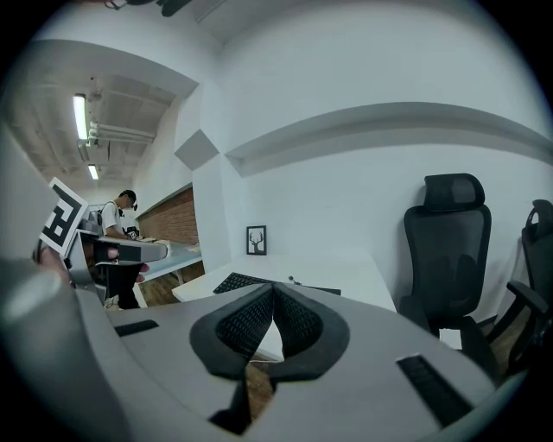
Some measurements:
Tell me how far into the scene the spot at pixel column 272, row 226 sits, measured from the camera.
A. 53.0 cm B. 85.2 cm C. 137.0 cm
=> B
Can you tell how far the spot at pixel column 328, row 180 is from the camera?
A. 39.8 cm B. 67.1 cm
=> B
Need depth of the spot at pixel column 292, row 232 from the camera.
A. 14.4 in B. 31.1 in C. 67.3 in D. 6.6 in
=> B
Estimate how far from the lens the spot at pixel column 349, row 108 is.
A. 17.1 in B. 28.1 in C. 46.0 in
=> A
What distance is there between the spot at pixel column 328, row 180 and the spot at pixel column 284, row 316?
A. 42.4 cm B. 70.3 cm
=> B
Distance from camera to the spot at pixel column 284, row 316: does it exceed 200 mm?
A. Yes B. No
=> B
